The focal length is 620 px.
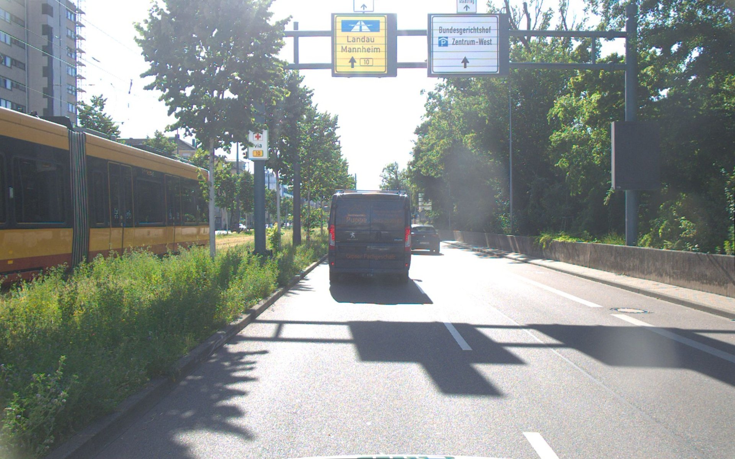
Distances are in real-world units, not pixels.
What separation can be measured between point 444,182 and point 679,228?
155ft

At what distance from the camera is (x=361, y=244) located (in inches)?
569

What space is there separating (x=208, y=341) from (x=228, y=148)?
23.1 feet

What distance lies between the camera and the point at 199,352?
6516 millimetres

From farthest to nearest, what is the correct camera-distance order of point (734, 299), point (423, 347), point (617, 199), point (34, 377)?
point (617, 199), point (734, 299), point (423, 347), point (34, 377)

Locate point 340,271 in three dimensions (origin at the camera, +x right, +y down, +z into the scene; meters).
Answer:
(-0.78, 1.01, 14.39)

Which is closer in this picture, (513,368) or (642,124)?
(513,368)

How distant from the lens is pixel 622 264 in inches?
701

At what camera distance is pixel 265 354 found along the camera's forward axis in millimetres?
7182

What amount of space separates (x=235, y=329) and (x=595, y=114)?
17339 millimetres

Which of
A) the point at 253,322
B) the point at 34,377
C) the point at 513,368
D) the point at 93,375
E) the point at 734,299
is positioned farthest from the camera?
the point at 734,299

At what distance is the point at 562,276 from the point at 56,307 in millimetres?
13192

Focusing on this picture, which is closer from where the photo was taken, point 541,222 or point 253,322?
point 253,322

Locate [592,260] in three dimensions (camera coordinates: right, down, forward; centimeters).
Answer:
(716, 108, 2022)

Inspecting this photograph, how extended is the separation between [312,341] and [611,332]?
4289 millimetres

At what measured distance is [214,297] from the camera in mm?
8432

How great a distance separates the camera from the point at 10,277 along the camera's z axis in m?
11.0

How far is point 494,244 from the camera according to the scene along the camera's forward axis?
36.1 m

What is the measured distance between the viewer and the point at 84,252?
1380 cm

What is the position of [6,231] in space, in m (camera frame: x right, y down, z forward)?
(-6.50, 0.10, 10.94)

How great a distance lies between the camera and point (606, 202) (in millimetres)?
24956

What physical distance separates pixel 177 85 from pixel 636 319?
9515 mm

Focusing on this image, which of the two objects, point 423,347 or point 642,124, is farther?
point 642,124
